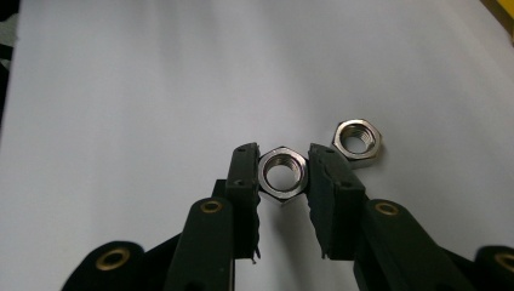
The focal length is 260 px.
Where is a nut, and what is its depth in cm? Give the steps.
Position in the image: (358, 129)
Edge pixels: (341, 122), (375, 160)
Size in the image = √((375 - 341)² + (160 - 122)²) = 51 px
Physical size ≈ 2.2 cm
Distance = focal length × physical size / size in the image = 260 × 2.2 / 51 = 11.2 cm
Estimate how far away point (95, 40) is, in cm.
17.8
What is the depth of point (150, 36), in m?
0.175
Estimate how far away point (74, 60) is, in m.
0.173
